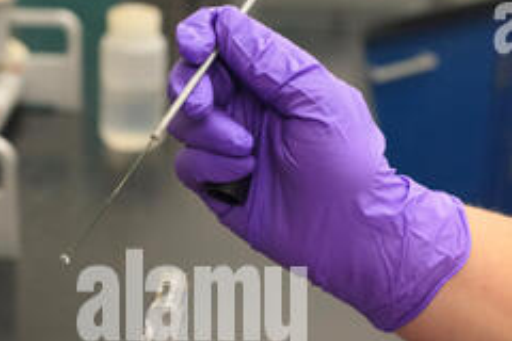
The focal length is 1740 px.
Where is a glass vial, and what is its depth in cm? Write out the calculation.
Pixel: (133, 75)
Edges: (126, 150), (137, 3)
Span in pixels = sqrt((137 - 126)^2 + (150 - 3)^2) = 147 px
True span: about 12.8 cm
Distance from the camera = focal length * true span / span in pixels = 1740 * 12.8 / 147 = 151.5 cm
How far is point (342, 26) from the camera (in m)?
1.836
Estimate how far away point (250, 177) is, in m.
1.021
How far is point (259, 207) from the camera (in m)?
1.025
